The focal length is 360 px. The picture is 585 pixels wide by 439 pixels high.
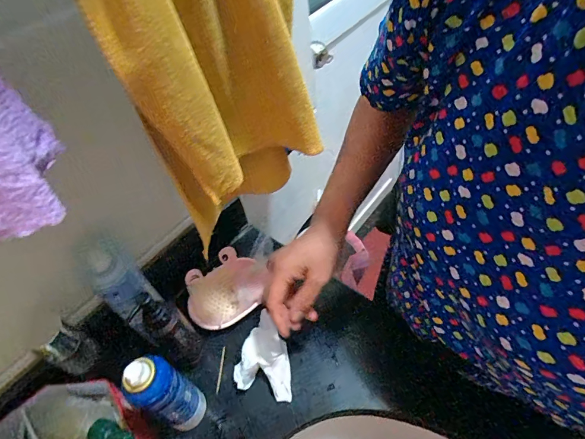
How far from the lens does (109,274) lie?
16.11 inches

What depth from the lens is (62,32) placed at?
14.06 inches

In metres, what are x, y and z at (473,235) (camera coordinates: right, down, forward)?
(0.133, 0.012, 0.266)

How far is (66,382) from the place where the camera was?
448 mm

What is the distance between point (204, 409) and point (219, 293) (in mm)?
160

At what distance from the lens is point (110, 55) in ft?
0.732

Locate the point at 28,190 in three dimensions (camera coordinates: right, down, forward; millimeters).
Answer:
(-135, -15, 186)

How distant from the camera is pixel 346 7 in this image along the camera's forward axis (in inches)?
32.84

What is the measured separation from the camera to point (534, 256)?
0.235m

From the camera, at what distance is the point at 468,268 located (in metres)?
0.280

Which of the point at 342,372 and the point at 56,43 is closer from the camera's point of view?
the point at 56,43

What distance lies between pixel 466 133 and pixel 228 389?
425 mm

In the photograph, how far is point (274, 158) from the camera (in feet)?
1.265

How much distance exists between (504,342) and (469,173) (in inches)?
4.98

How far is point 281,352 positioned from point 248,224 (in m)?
0.245

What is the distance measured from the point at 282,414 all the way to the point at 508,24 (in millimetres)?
461

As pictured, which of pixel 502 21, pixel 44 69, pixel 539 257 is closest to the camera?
pixel 502 21

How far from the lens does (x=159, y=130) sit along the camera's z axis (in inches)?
10.28

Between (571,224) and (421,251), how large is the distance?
4.71 inches

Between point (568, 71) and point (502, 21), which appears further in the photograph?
point (502, 21)

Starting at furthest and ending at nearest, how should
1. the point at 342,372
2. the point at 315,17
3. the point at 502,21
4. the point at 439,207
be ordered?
the point at 315,17 > the point at 342,372 > the point at 439,207 > the point at 502,21

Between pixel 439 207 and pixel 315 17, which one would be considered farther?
pixel 315 17

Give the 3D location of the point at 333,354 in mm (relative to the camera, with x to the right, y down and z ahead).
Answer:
(57, 187, 503)
